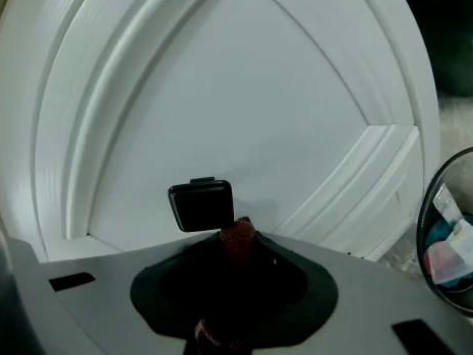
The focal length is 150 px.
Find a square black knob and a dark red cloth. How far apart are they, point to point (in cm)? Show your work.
Square black knob: at (200, 204), depth ≈ 7.1 cm
Dark red cloth: at (237, 235), depth ≈ 9.3 cm
Difference in the image plane ≈ 3.3 cm
Depth difference = 9.3 - 7.1 = 2.2 cm
Straight-line distance = √(difference in the image plane² + depth difference²) = √(3.3² + 2.2²) = 4.0 cm
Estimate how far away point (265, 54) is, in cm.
6.2
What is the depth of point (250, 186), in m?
0.090
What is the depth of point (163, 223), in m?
0.093
